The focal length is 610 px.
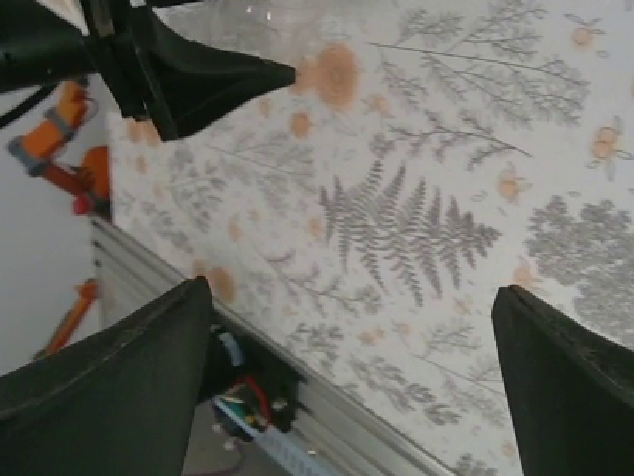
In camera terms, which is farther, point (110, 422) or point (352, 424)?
point (352, 424)

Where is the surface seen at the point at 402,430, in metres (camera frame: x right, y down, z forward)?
(0.066, 0.148, 0.473)

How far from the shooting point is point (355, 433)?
51.7 cm

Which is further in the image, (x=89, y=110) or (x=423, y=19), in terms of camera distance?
(x=89, y=110)

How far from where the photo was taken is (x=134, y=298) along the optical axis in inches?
30.89

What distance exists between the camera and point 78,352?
9.9 cm

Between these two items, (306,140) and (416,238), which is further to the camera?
(306,140)

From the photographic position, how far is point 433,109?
376 millimetres

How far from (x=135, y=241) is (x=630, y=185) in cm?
58.0

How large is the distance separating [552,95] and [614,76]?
0.112 feet

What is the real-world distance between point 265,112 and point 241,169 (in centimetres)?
6.6

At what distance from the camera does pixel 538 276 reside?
0.350 meters

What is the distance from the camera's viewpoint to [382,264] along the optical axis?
1.454ft

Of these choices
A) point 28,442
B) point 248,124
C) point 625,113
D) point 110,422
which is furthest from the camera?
point 248,124

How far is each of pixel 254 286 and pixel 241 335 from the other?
0.063m

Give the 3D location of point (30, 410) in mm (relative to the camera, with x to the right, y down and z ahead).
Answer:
(-33, 20, 74)

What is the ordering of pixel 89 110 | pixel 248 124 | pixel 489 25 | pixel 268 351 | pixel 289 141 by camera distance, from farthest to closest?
pixel 89 110 → pixel 268 351 → pixel 248 124 → pixel 289 141 → pixel 489 25

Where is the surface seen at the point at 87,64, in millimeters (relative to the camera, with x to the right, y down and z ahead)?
(-113, -86, 305)

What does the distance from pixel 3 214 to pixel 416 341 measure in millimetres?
548

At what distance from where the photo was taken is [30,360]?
837 mm

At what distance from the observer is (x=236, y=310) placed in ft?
2.001

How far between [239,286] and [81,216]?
331 mm

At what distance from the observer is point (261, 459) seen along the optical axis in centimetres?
64.8
